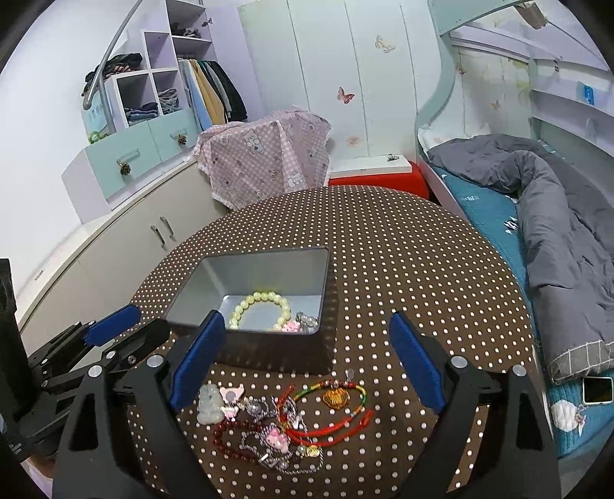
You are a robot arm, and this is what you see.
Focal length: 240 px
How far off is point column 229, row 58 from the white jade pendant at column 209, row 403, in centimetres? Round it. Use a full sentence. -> Measured in 3D, the distance from the white jade pendant at column 209, row 403 to point column 229, row 58 is 189 centimeters.
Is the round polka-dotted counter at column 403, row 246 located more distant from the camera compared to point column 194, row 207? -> No
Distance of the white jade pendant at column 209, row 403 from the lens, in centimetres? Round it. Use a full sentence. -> The white jade pendant at column 209, row 403 sits 17 centimeters from the camera.
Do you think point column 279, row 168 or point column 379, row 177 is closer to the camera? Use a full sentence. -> Comparing point column 279, row 168 with point column 379, row 177, the nearer to the camera is point column 279, row 168.
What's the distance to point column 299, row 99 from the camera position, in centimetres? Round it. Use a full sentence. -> The z-distance from the camera to point column 299, row 99 is 146 centimeters.
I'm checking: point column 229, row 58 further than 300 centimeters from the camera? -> No
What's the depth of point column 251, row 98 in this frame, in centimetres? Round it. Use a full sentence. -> In camera coordinates, point column 251, row 98 has a depth of 142 centimeters.
